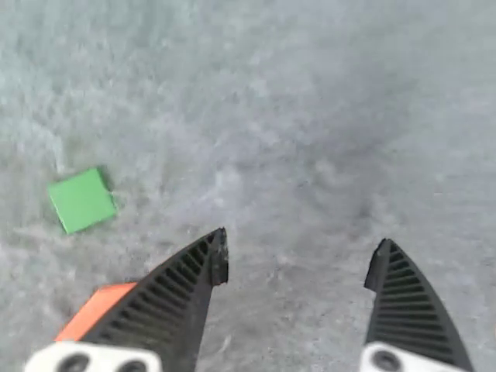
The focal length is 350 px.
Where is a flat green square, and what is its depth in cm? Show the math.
Location: (81, 200)
Edge pixels: (72, 175), (92, 225)
Size in the image = sqrt((92 - 72)^2 + (225 - 175)^2) = 54 px
Actual size ≈ 3.8 cm
Depth = focal length * actual size / size in the image = 350 * 3.8 / 54 = 24.6 cm
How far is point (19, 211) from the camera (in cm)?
24.1
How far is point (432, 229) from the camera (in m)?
0.325
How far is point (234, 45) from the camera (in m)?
0.270
